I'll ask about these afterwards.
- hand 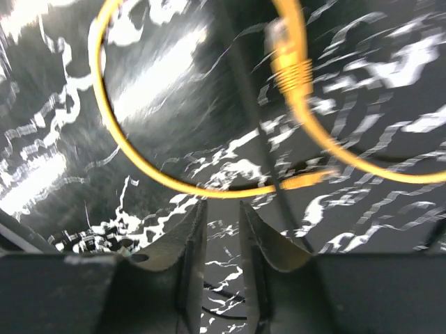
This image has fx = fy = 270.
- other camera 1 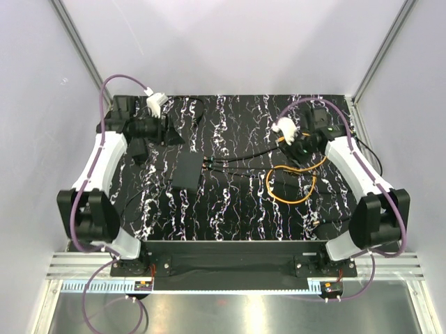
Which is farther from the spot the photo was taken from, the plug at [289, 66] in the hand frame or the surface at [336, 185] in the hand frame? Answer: surface at [336, 185] in the hand frame
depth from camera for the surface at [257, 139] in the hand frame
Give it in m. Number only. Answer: 0.220
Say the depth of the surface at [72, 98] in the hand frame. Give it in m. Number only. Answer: 0.202
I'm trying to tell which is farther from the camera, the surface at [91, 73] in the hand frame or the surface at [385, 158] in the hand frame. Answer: surface at [385, 158] in the hand frame
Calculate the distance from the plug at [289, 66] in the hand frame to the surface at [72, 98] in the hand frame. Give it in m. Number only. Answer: 0.159
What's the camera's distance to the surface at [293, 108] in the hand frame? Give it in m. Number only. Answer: 0.207
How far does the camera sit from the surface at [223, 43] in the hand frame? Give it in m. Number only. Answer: 0.185
